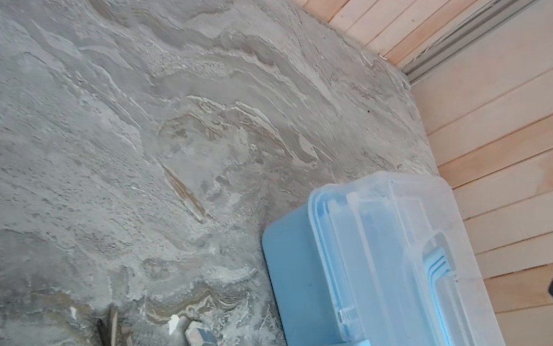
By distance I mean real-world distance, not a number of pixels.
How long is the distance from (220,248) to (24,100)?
0.523 feet

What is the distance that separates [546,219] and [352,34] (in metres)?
0.483

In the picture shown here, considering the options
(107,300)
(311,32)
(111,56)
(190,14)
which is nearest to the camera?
(107,300)

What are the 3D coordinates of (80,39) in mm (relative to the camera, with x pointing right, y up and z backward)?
(-144, 89, -277)

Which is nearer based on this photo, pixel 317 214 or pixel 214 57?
pixel 317 214

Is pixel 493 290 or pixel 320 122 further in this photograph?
pixel 493 290

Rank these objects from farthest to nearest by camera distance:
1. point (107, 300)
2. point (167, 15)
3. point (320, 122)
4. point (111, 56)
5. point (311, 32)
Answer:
point (311, 32) > point (320, 122) > point (167, 15) > point (111, 56) > point (107, 300)

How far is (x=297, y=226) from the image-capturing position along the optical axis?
10.90 inches

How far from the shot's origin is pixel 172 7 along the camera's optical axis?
0.360 metres

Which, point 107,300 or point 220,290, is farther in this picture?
point 220,290

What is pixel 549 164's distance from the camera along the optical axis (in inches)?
25.73

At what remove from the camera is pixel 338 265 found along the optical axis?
25.0 cm

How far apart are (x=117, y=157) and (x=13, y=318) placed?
0.116m

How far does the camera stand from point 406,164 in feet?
2.022

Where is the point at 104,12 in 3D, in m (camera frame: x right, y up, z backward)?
(-0.137, 0.115, -0.302)

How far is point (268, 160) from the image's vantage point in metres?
0.366

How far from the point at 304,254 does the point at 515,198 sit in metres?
0.607

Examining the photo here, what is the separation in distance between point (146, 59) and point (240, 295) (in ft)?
0.655

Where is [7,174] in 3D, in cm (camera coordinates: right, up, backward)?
(-15.5, -0.2, -20.6)

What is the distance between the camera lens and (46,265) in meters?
0.198

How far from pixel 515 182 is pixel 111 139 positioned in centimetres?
72.6

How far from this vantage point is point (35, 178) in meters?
0.215

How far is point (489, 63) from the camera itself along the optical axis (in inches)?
29.20
